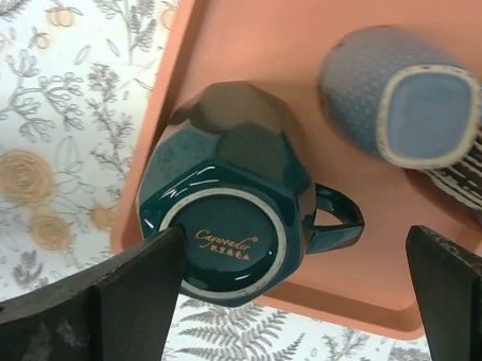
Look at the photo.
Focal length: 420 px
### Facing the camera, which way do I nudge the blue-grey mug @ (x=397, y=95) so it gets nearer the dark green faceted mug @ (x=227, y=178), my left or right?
right

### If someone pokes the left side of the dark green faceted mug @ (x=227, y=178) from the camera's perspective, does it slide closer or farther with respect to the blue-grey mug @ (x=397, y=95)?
closer

